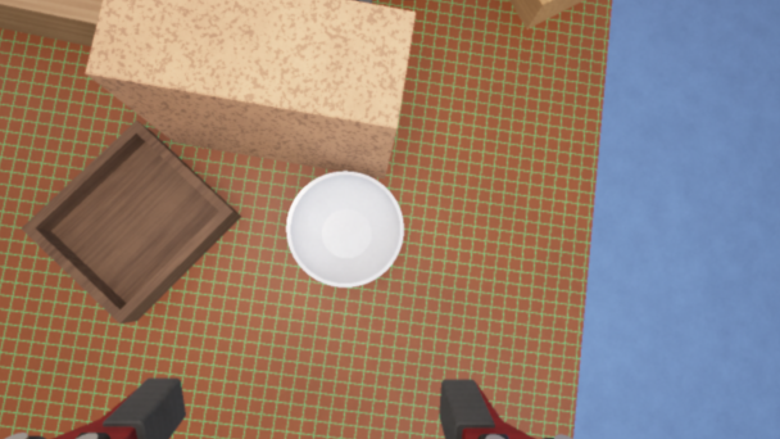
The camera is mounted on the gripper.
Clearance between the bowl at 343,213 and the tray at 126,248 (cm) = 4.4
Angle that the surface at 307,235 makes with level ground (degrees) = 43
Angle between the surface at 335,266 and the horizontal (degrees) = 39
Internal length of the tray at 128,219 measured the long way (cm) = 10.1
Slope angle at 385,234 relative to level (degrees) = 43
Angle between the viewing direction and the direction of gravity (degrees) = 11
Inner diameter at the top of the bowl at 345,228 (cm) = 8.2
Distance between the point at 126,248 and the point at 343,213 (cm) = 17.1
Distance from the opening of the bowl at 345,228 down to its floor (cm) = 2.7
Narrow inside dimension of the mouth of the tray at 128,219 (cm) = 8.8
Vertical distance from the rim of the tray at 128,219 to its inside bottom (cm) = 1.4
